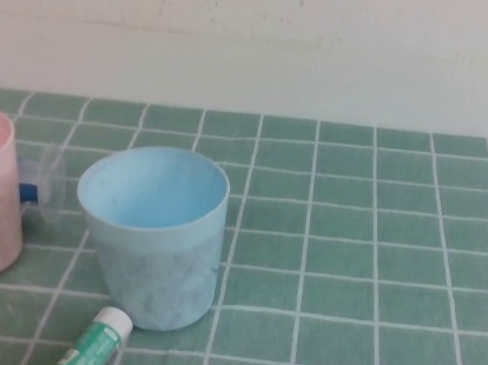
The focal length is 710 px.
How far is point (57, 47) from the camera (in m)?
0.607
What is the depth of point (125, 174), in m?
0.408
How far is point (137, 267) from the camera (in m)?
0.374
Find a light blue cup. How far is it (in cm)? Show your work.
Position in the image: (155, 200)
Edges: (140, 148), (194, 320)
Span in pixels = sqrt((194 - 140)^2 + (320 - 148)^2) = 180 px
True span: about 10.4 cm
Depth = focal length * true span / span in pixels = 710 * 10.4 / 180 = 41.0 cm
